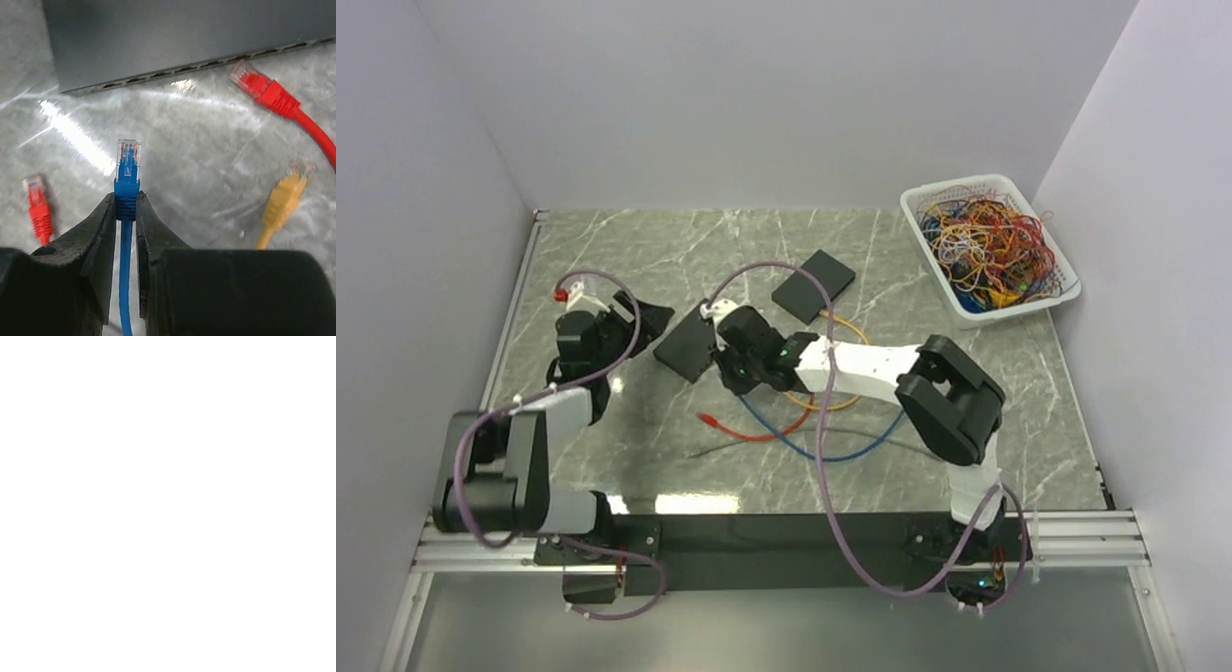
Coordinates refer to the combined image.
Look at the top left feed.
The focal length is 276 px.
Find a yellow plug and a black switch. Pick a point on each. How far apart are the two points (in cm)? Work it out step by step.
Yellow plug: at (284, 200), depth ~ 15.9 cm
Black switch: at (186, 32), depth ~ 14.1 cm
Gap in the image plane ~ 10.7 cm
Depth gap = 15.9 - 14.1 = 1.8 cm
Straight-line distance = sqrt(gap in the image plane**2 + depth gap**2) = sqrt(10.7**2 + 1.8**2) = 10.9 cm
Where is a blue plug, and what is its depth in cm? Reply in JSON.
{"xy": [128, 169], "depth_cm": 13.8}
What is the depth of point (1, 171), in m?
0.199
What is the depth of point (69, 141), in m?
0.187
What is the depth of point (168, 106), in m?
0.173
